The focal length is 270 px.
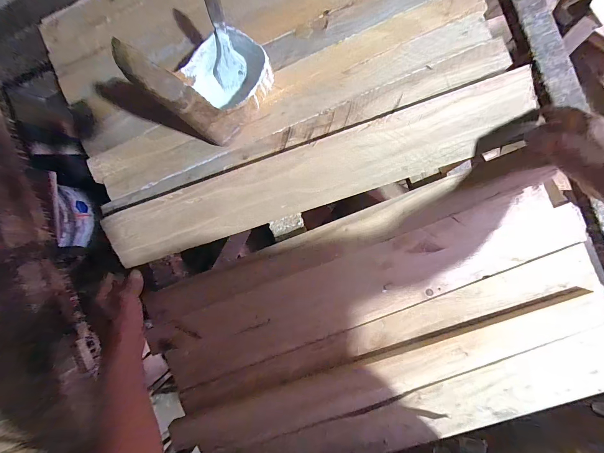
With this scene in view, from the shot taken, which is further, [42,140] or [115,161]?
[42,140]

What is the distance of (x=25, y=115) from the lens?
0.82 meters

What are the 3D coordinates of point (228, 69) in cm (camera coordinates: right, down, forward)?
(-11.4, -24.3, 42.4)

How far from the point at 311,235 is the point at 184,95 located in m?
0.27

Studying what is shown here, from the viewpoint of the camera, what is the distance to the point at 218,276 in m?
0.49

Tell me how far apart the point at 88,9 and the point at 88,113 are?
173 mm

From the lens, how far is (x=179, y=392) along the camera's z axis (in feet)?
1.62

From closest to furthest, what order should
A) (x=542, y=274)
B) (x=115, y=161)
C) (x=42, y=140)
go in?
(x=542, y=274)
(x=115, y=161)
(x=42, y=140)

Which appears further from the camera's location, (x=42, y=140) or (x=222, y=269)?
(x=42, y=140)

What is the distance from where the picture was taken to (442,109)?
41.6cm

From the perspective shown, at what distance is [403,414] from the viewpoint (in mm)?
460

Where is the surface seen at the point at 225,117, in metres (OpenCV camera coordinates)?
(-0.107, -0.151, 0.380)

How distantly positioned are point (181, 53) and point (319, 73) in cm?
24.0

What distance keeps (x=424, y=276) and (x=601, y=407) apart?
345mm

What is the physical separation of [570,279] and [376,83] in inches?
17.17

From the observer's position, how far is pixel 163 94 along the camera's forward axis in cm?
28.7

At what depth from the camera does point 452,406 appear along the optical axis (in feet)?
1.47

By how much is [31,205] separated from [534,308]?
0.95 meters

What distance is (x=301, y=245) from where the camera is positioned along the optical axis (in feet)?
1.51

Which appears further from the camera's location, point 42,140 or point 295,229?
point 42,140

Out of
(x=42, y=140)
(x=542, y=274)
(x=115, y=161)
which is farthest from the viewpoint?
(x=42, y=140)

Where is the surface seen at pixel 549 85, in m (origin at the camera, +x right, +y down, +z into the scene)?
(0.405, -0.231, 0.448)

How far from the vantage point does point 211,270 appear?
1.605 ft
